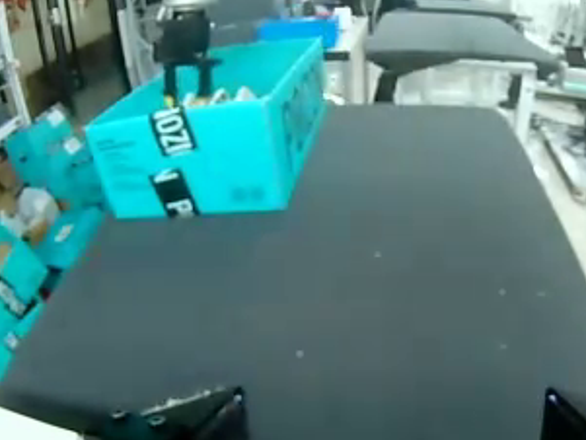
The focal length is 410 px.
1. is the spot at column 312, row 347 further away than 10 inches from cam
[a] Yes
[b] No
[a]
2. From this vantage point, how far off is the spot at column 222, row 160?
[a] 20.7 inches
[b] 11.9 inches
[a]
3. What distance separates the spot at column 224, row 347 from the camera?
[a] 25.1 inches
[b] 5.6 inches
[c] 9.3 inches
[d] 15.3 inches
[d]
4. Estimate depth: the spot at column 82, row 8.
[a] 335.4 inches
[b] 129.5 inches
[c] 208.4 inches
[b]
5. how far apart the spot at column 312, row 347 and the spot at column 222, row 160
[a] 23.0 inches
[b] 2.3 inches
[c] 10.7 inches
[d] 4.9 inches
[c]
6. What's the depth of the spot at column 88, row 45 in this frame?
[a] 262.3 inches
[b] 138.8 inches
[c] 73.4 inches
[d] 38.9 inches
[b]
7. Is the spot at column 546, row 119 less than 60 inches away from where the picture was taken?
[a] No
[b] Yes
[a]
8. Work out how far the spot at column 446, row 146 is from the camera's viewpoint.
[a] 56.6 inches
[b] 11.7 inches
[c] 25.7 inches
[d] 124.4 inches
[c]
